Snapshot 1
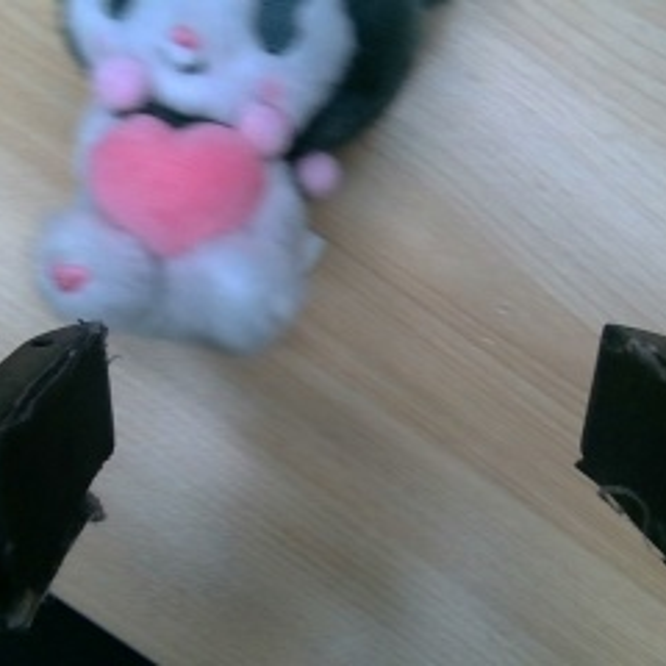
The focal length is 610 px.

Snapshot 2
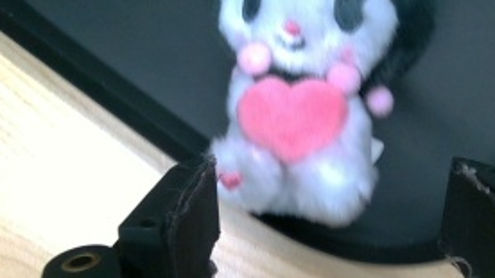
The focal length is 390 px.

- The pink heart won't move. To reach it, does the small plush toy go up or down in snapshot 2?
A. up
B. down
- B. down
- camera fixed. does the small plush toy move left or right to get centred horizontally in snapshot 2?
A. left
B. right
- A. left
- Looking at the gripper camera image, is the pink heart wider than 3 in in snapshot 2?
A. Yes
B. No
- B. No
